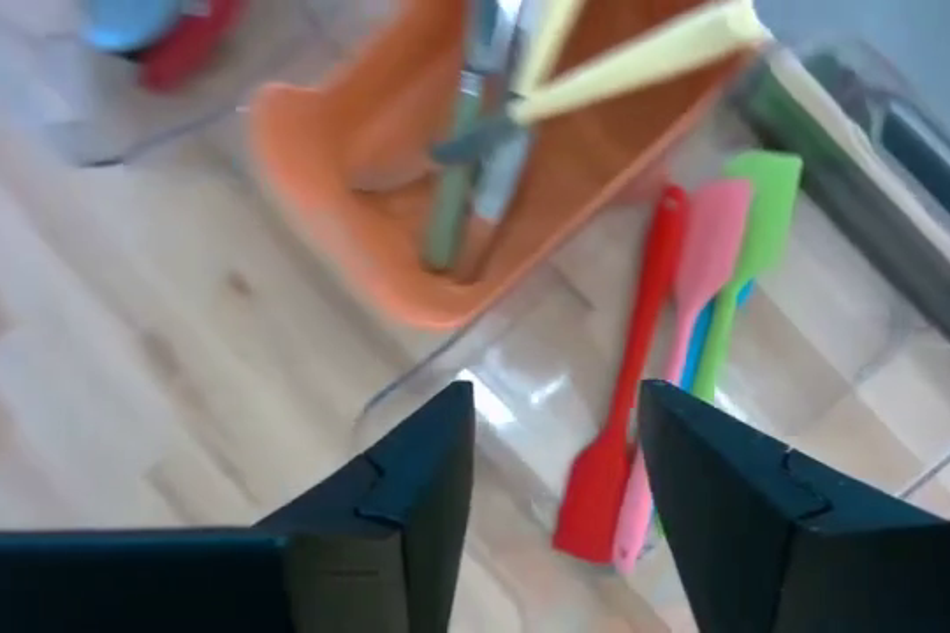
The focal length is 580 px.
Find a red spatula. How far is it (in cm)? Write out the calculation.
Location: (584, 519)
Opposite edges: (580, 557), (663, 190)
Apparent size = √((663 − 580)² + (557 − 190)²) = 376 px
Physical size ≈ 20.6 cm
Depth = focal length × physical size ÷ apparent size = 580 × 20.6 ÷ 376 = 31.8 cm
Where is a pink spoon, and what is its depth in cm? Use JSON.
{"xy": [722, 199], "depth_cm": 29.0}
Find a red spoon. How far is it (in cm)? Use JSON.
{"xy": [175, 58], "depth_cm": 31.7}
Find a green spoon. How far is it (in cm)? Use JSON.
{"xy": [769, 169], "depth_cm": 28.5}
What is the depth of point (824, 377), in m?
0.306
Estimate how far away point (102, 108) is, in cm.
35.0
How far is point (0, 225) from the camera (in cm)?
36.0
